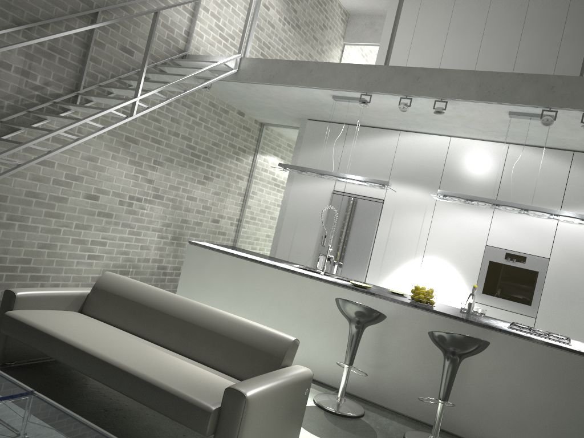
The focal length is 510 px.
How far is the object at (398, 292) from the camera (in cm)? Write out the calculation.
Edge pixels: (388, 290), (408, 295)
Actual span ≈ 20.7 cm
Span in the image = sqrt((408 - 388)^2 + (295 - 290)^2) = 21 px
Depth = focal length * actual span / span in the image = 510 * 20.7 / 21 = 502.7 cm
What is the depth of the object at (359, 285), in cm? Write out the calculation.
Edge pixels: (350, 282), (371, 287)
Actual span ≈ 21.8 cm
Span in the image = sqrt((371 - 350)^2 + (287 - 282)^2) = 22 px
Depth = focal length * actual span / span in the image = 510 * 21.8 / 22 = 505.4 cm
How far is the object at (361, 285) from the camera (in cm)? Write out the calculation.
Edge pixels: (350, 283), (371, 287)
Actual span ≈ 21.7 cm
Span in the image = sqrt((371 - 350)^2 + (287 - 283)^2) = 21 px
Depth = focal length * actual span / span in the image = 510 * 21.7 / 21 = 527.0 cm
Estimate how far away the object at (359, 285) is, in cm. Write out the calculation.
Edge pixels: (350, 282), (371, 287)
Actual span ≈ 21.8 cm
Span in the image = sqrt((371 - 350)^2 + (287 - 282)^2) = 22 px
Depth = focal length * actual span / span in the image = 510 * 21.8 / 22 = 505.4 cm
